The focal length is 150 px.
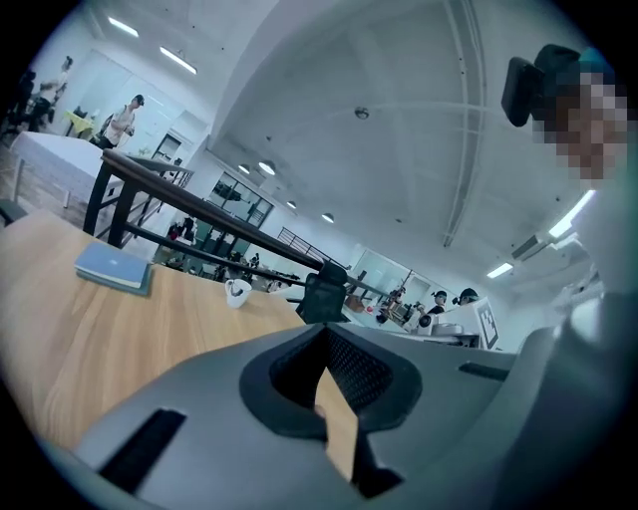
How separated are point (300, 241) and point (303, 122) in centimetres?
458.4

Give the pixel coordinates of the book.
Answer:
[116,266]

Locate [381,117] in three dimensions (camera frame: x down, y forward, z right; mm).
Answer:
(-2177, 1853, 996)

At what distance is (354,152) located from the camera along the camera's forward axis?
292.2 cm

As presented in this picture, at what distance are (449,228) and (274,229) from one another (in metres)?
6.323

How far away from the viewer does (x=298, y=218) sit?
6669 mm

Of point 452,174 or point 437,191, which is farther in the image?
point 437,191

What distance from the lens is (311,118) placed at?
2.420m

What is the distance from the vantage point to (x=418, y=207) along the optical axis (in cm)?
350.1

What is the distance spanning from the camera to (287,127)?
9.491 ft

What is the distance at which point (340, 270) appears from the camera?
127.7 centimetres

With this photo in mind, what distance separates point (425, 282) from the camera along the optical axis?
4373 millimetres

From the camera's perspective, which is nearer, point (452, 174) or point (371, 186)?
point (452, 174)

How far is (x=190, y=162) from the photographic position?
296.2cm

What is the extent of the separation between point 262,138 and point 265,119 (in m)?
0.865

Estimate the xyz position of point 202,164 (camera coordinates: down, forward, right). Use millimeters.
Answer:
(-3059, 4096, -4143)

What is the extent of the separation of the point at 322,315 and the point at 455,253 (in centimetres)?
499.5

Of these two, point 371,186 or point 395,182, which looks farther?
point 371,186
